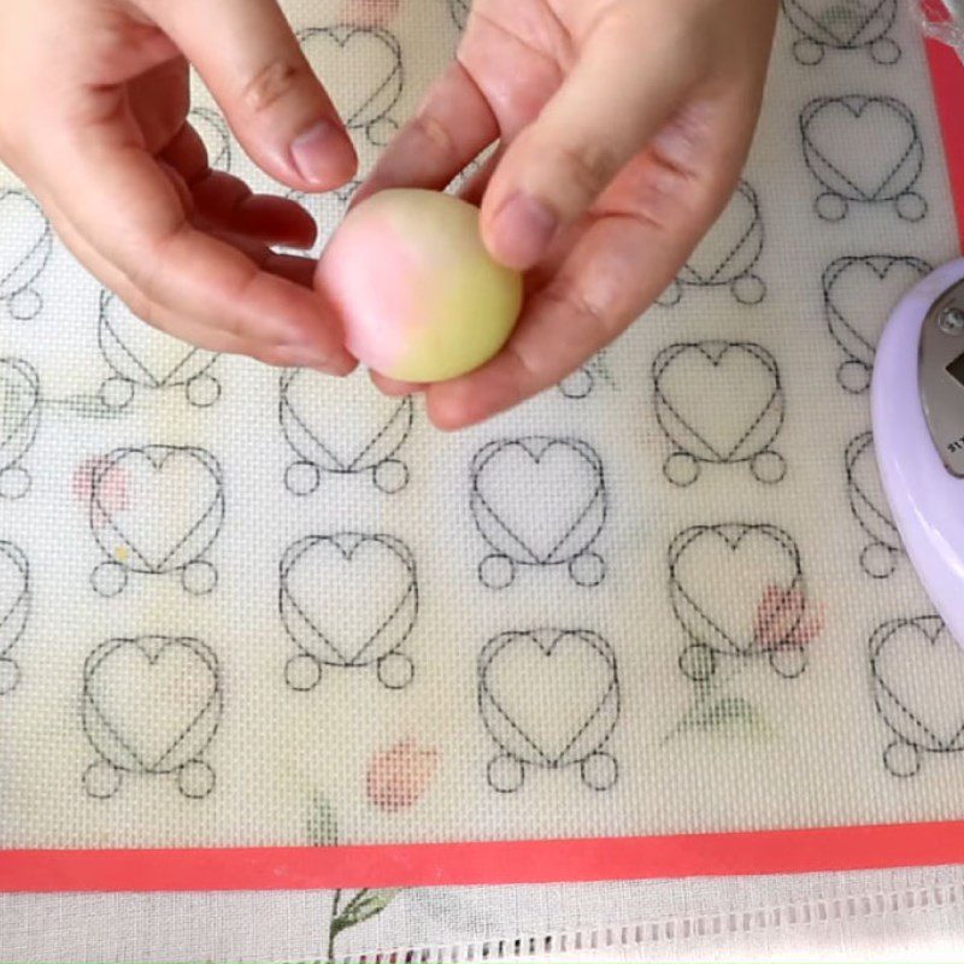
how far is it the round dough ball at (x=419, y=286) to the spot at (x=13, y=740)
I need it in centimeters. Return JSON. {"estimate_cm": 15.0}
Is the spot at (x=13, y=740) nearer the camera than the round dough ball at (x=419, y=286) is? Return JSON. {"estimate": false}
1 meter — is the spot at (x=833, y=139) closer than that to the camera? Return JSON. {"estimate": true}
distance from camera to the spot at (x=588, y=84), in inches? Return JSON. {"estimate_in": 12.8}
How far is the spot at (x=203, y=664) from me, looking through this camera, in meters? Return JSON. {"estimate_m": 0.400}
